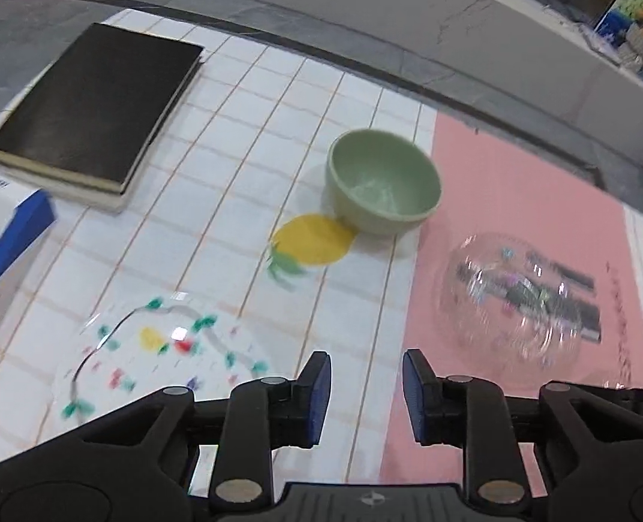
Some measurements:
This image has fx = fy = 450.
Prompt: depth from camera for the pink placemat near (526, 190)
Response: I'd estimate 0.467 meters.

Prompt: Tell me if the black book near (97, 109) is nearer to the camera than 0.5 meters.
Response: Yes

